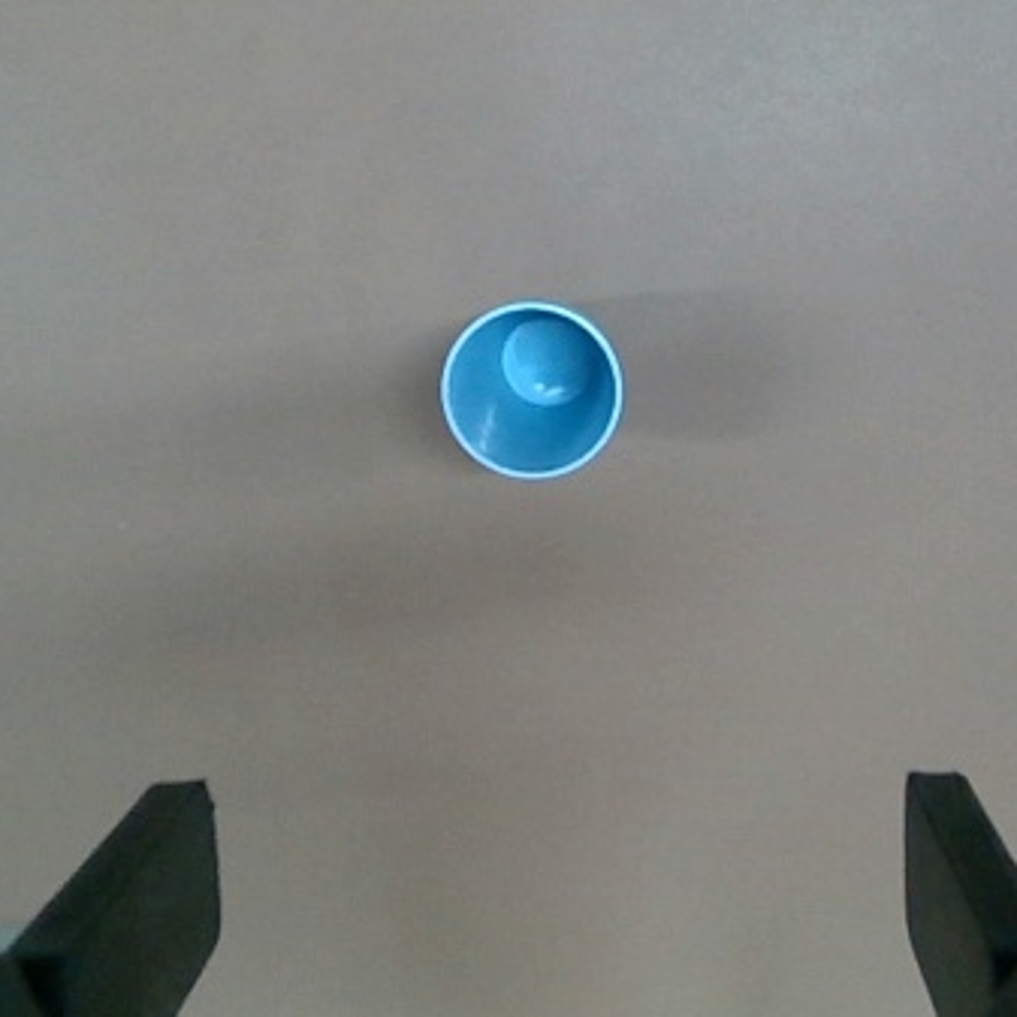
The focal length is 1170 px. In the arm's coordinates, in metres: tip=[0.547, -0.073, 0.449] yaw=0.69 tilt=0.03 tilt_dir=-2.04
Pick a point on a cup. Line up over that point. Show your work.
Cup: pixel (535, 396)
Where the gripper would land: (629, 374)
Error right in the image ≈ -0.049 m
Error up in the image ≈ -0.009 m
Image right, in the arm's axes = (cos(yaw), sin(yaw)) = (cos(0.69), sin(0.69)) = (0.771, 0.637)
Image up, in the arm's axes = (-sin(yaw), cos(yaw)) = (-0.637, 0.771)
Move = error right · image right + error up · image up = -0.049 · (0.771, 0.637) + (-0.009) · (-0.637, 0.771) = (-0.032, -0.038) m
Target = tip + move = (0.547, -0.073) + (-0.032, -0.038) = (0.515, -0.111) m
Distance to move = √((-0.032)² + (-0.038)²) = 0.050 m
Already lined up (within 0.02 m)? 0.050 ≥ 0.02, so no
